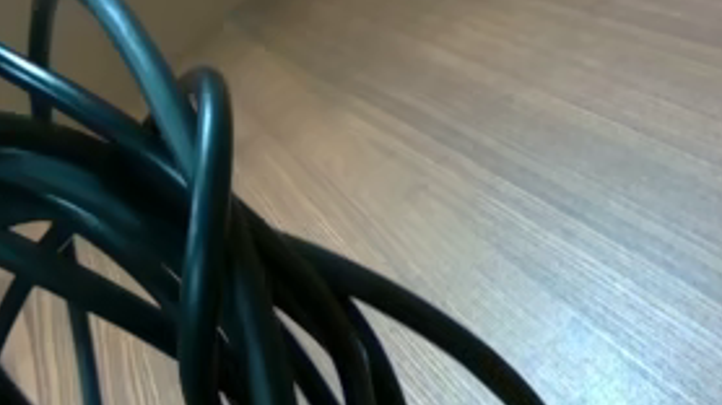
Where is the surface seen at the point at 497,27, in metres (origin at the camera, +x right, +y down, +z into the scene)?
(0.102, -0.133, 0.654)

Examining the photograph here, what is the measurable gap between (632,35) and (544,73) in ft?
0.198

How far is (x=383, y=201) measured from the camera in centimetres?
57.1

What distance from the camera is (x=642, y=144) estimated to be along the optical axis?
49.4 cm

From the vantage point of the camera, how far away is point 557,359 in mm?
417

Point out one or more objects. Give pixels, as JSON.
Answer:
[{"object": "thin black cables", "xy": [242, 372]}]

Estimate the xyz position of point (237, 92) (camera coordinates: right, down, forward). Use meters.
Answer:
(-0.118, -0.104, 0.792)

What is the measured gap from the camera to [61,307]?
2.233 feet

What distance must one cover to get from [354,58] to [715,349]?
426 millimetres

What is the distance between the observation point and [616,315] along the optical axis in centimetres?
42.0

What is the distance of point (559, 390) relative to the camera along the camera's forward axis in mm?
405

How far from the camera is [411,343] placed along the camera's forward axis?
470mm

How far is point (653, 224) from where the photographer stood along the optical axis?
1.472 ft

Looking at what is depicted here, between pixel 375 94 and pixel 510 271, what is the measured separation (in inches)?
9.58
